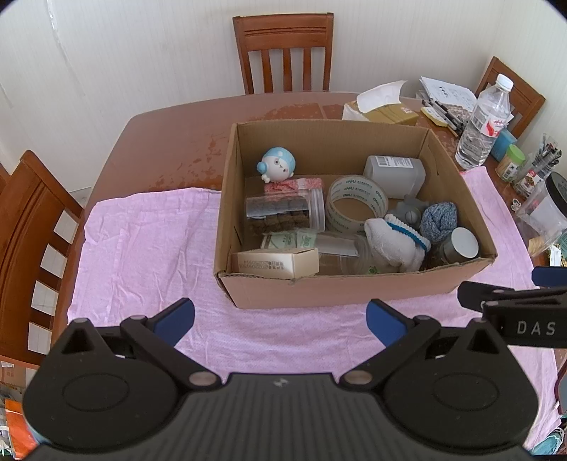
Say how far the white sock near x=395, y=245 is from pixel x=183, y=267.

~261 millimeters

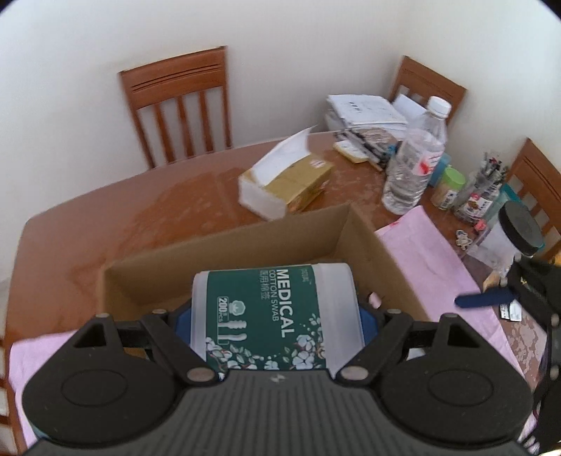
Say how far the cardboard box near x=224, y=253 is from pixel x=473, y=135.

~1125 millimeters

